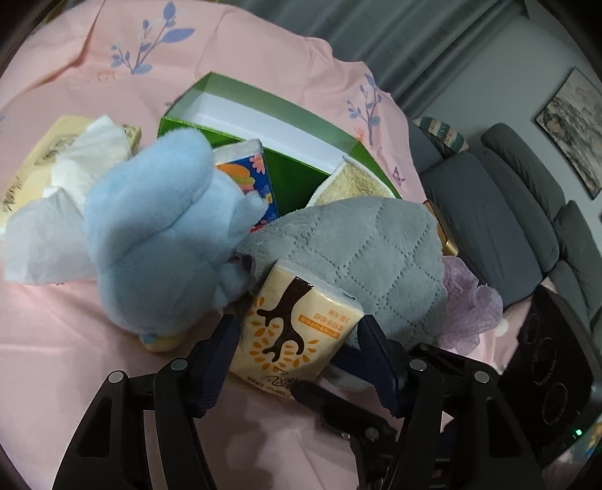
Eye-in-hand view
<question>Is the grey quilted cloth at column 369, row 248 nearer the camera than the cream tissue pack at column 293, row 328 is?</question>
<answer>nope</answer>
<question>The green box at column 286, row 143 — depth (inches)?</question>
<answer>13.8 in.</answer>
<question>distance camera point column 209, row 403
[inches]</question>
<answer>Somewhere near 2.5 in.</answer>
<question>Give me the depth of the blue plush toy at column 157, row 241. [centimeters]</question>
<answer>About 8.2 cm from the camera.</answer>
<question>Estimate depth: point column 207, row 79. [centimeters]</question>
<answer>23.4 cm from the camera.</answer>
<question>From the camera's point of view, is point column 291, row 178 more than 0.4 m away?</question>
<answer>nope</answer>
